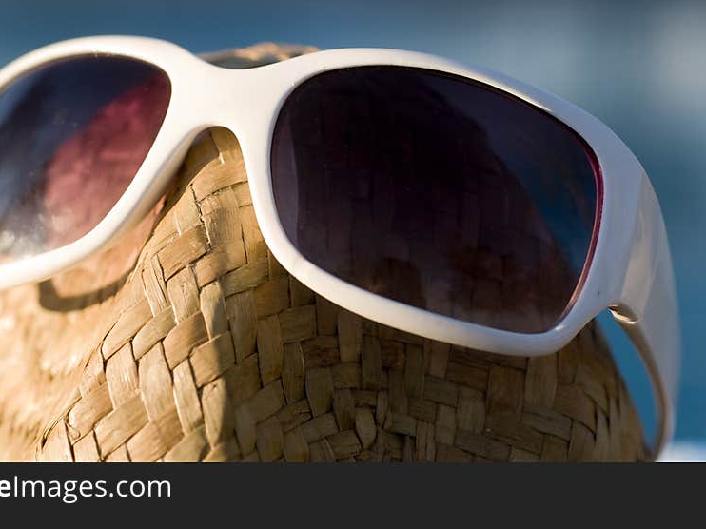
Query: Can you estimate how wide the sunglasses nose bridge actually is?
Result: Around 1.5 cm across.
Query: Measure the white frame at 251,122 to the sunglasses temple arm at 653,309, straight line.
Result: That's roughly 8.8 cm.
